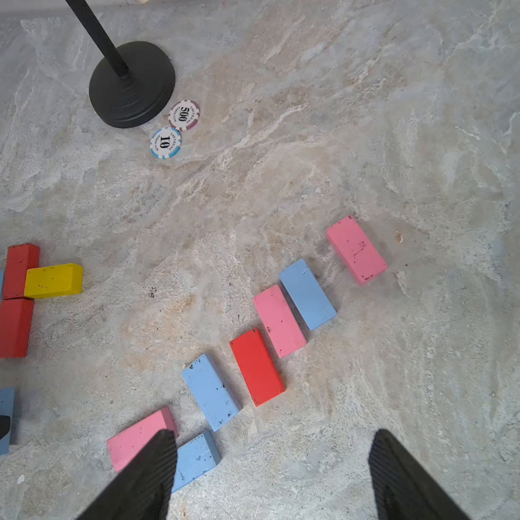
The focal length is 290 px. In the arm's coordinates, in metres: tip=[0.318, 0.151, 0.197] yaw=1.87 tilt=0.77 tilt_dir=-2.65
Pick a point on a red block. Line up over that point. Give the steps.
Red block: at (263, 381)
Where the gripper would land: (307, 394)
Error right in the image ≈ -0.039 m
Error up in the image ≈ 0.010 m
Image right, in the arm's axes = (cos(yaw), sin(yaw)) = (cos(1.87), sin(1.87)) = (-0.295, 0.956)
Image up, in the arm's axes = (-sin(yaw), cos(yaw)) = (-0.956, -0.295)
Move = error right · image right + error up · image up = -0.039 · (-0.295, 0.956) + 0.010 · (-0.956, -0.295) = (0.002, -0.040) m
Target = tip + move = (0.318, 0.151) + (0.002, -0.040) = (0.320, 0.111) m
Distance to move = √(0.002² + (-0.040)²) = 0.040 m
Lined up already (within 0.02 m)? 0.040 ≥ 0.02, so no
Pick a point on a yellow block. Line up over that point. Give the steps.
Yellow block: at (58, 280)
Where the gripper would land: (307, 394)
Error right in the image ≈ -0.272 m
Error up in the image ≈ 0.106 m
Image right, in the arm's axes = (cos(yaw), sin(yaw)) = (cos(1.87), sin(1.87)) = (-0.295, 0.956)
Image up, in the arm's axes = (-sin(yaw), cos(yaw)) = (-0.956, -0.295)
Move = error right · image right + error up · image up = -0.272 · (-0.295, 0.956) + 0.106 · (-0.956, -0.295) = (-0.021, -0.291) m
Target = tip + move = (0.318, 0.151) + (-0.021, -0.291) = (0.297, -0.140) m
Distance to move = √((-0.021)² + (-0.291)²) = 0.292 m
Lined up already (within 0.02 m)? 0.292 ≥ 0.02, so no
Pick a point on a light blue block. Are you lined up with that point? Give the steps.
Light blue block: at (310, 298)
Where the gripper would land: (307, 394)
Error right in the image ≈ 0.005 m
Error up in the image ≈ 0.079 m
Image right, in the arm's axes = (cos(yaw), sin(yaw)) = (cos(1.87), sin(1.87)) = (-0.295, 0.956)
Image up, in the arm's axes = (-sin(yaw), cos(yaw)) = (-0.956, -0.295)
Move = error right · image right + error up · image up = 0.005 · (-0.295, 0.956) + 0.079 · (-0.956, -0.295) = (-0.077, -0.019) m
Target = tip + move = (0.318, 0.151) + (-0.077, -0.019) = (0.241, 0.132) m
Distance to move = √((-0.077)² + (-0.019)²) = 0.079 m
Lined up (within 0.02 m)? 0.079 ≥ 0.02, so no
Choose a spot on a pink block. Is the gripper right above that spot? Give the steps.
Pink block: at (269, 302)
Where the gripper would land: (307, 394)
Error right in the image ≈ -0.034 m
Error up in the image ≈ 0.077 m
Image right, in the arm's axes = (cos(yaw), sin(yaw)) = (cos(1.87), sin(1.87)) = (-0.295, 0.956)
Image up, in the arm's axes = (-sin(yaw), cos(yaw)) = (-0.956, -0.295)
Move = error right · image right + error up · image up = -0.034 · (-0.295, 0.956) + 0.077 · (-0.956, -0.295) = (-0.064, -0.055) m
Target = tip + move = (0.318, 0.151) + (-0.064, -0.055) = (0.254, 0.096) m
Distance to move = √((-0.064)² + (-0.055)²) = 0.084 m
Lined up (within 0.02 m)? 0.084 ≥ 0.02, so no
